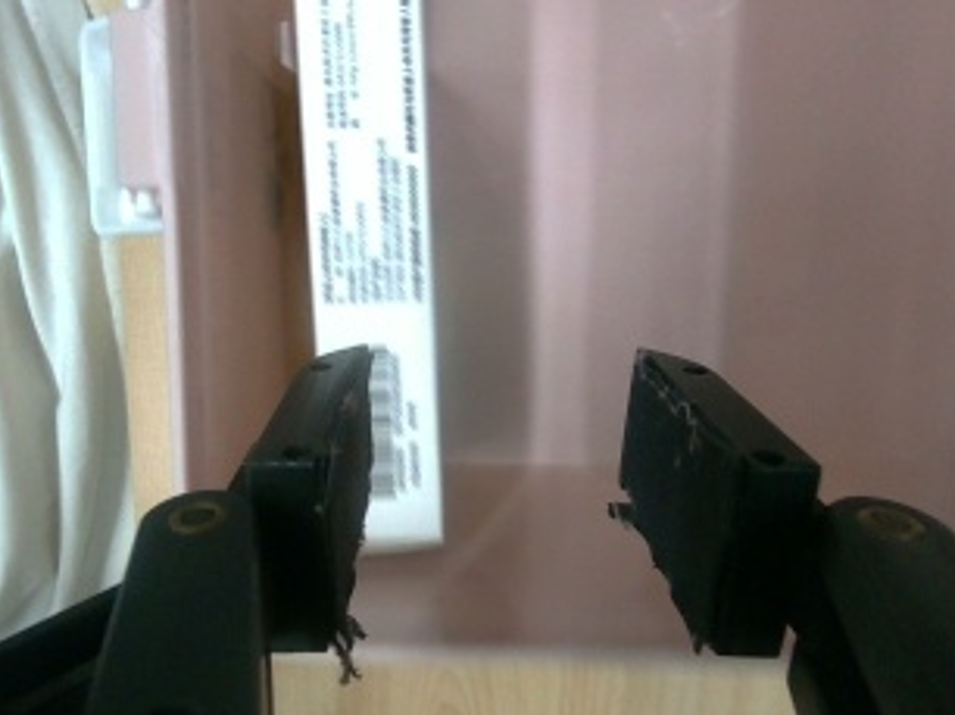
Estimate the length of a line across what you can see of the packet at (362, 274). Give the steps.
Actual size: about 2.8 cm
Opposite edges: (309, 277), (430, 272)
Apparent size = sqrt((430 - 309)^2 + (277 - 272)^2) = 121 px
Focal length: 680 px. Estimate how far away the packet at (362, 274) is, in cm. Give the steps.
Depth = focal length * actual size / apparent size = 680 * 2.8 / 121 = 15.7 cm
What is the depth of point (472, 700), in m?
0.275
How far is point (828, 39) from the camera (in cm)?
23.0
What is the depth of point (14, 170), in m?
0.250
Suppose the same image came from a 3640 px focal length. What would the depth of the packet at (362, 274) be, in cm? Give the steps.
Depth = focal length * actual size / apparent size = 3640 * 2.8 / 121 = 84.2 cm
